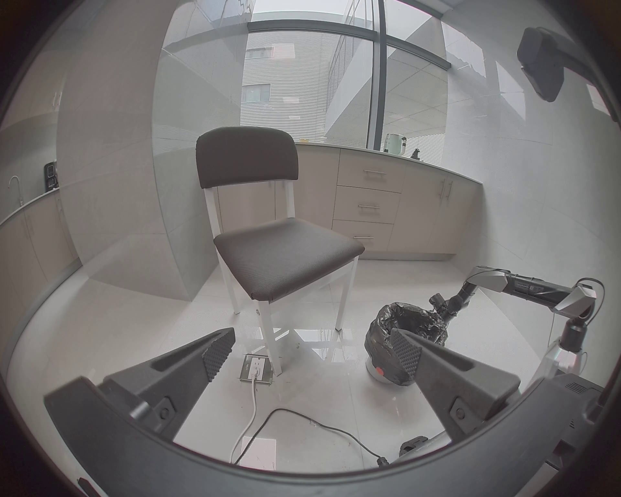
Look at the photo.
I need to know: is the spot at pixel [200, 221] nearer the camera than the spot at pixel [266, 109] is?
Yes
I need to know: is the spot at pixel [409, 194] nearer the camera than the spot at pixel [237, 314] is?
No
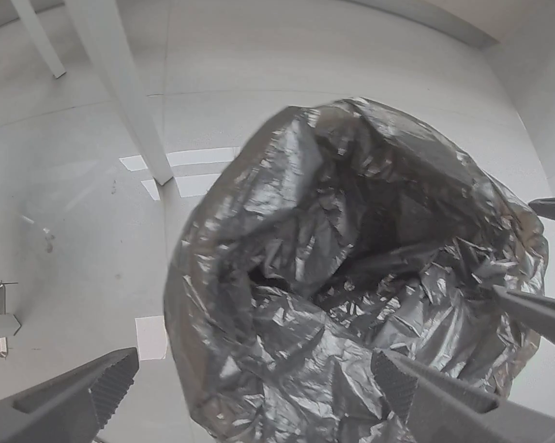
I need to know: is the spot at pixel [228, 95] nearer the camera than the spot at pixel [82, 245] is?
No
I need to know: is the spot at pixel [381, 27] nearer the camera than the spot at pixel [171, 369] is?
No
